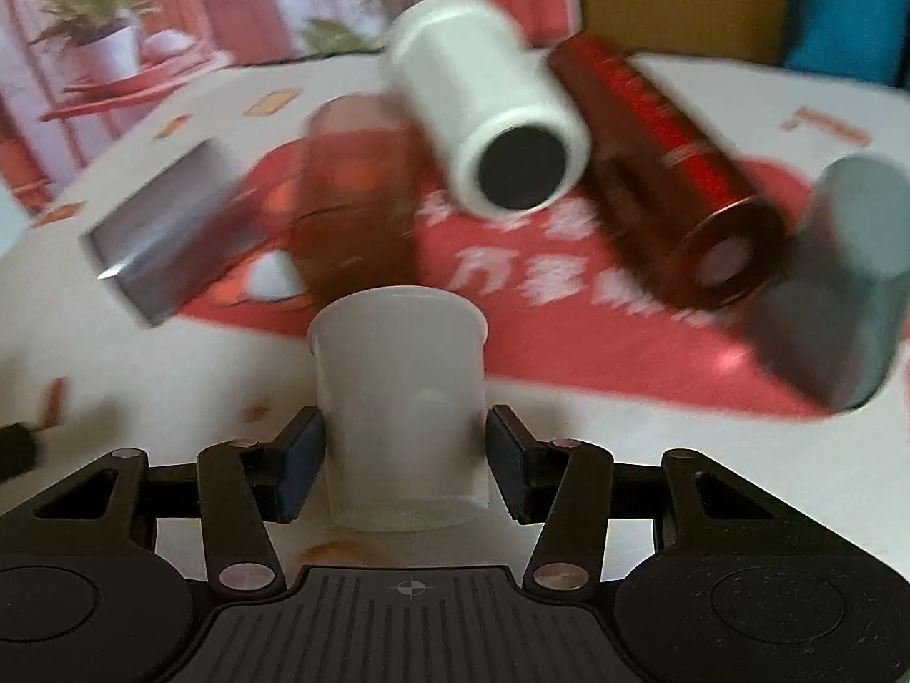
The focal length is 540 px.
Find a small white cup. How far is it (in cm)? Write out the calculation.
Pixel: (396, 351)
Opposite edges: (397, 286), (399, 530)
Apparent size = sqrt((399 - 397)^2 + (530 - 286)^2) = 244 px
Physical size: about 6.8 cm
Distance from the camera = focal length * physical size / apparent size = 540 * 6.8 / 244 = 15.0 cm
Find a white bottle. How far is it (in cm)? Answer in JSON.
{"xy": [507, 138], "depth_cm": 23.8}
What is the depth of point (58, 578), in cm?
4.7
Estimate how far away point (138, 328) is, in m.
0.284
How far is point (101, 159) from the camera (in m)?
0.478
